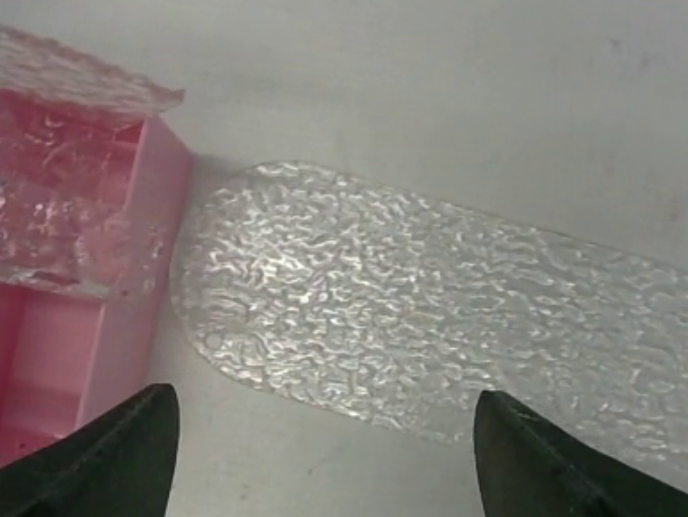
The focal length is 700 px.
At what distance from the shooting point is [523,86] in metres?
0.37

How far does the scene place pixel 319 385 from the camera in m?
0.35

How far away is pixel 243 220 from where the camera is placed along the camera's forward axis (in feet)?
1.20

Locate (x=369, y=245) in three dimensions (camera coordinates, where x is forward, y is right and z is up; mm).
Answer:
(358, 13, 6)

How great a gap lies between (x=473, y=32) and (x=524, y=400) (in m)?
0.19

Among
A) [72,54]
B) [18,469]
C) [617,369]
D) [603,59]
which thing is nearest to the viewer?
[18,469]

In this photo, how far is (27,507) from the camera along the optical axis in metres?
0.08

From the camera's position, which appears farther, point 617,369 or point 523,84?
point 523,84

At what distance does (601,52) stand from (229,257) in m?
0.22

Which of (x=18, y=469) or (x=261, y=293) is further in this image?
(x=261, y=293)

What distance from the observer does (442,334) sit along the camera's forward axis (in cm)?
35.0

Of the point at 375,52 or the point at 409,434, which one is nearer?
the point at 409,434

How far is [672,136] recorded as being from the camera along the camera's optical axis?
357 millimetres

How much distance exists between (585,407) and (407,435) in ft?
0.29

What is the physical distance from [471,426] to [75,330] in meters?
0.21

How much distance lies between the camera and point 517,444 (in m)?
0.11

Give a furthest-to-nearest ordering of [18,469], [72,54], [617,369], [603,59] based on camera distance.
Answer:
1. [603,59]
2. [617,369]
3. [72,54]
4. [18,469]

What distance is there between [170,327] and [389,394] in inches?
4.63

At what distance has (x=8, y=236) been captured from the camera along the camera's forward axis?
0.724ft

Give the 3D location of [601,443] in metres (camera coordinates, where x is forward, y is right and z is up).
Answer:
(0.338, 0.126, -0.091)

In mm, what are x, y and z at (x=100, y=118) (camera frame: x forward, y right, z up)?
(315, -108, 62)

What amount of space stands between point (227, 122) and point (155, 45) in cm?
5.8

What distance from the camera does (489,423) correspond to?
0.447 ft
